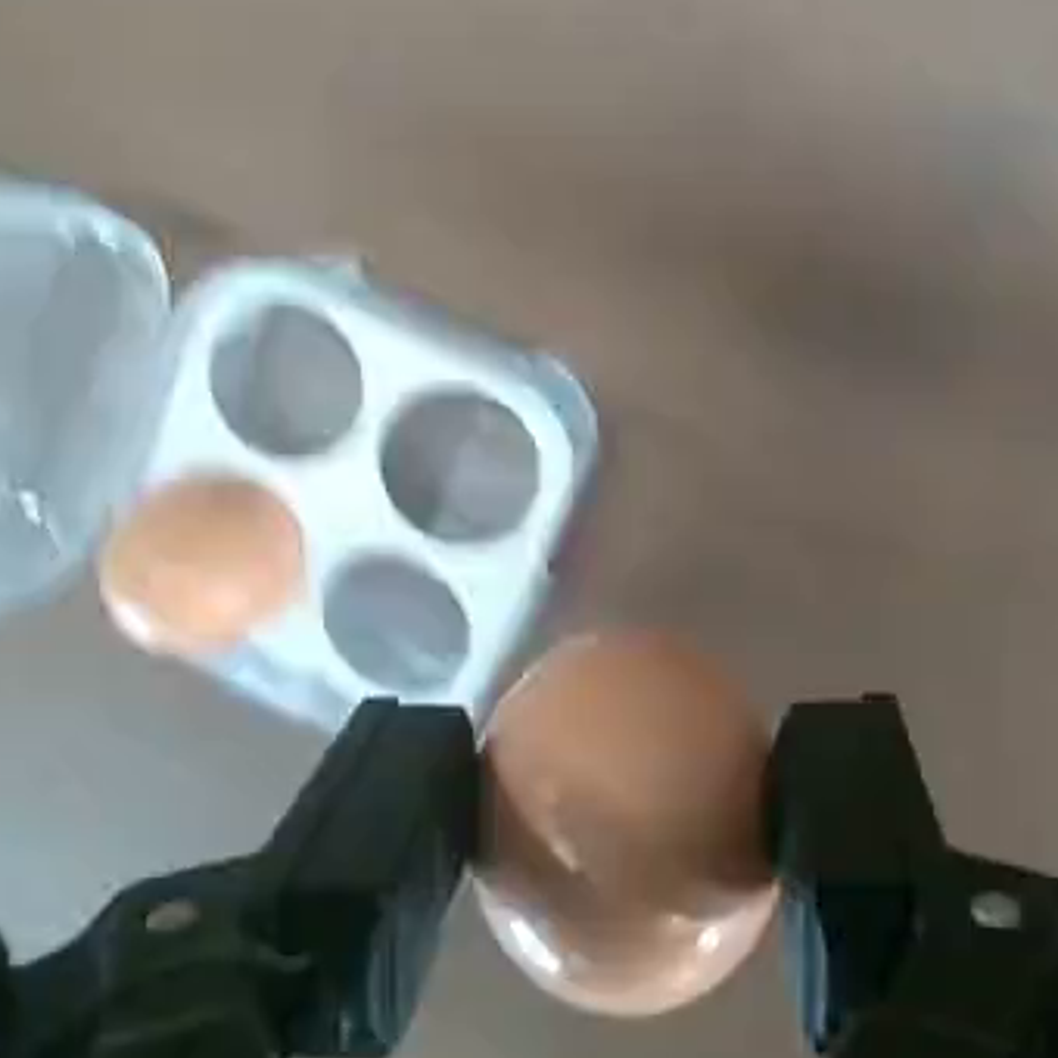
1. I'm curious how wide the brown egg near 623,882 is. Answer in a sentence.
The real width of the brown egg near 623,882 is roughly 1.2 inches.
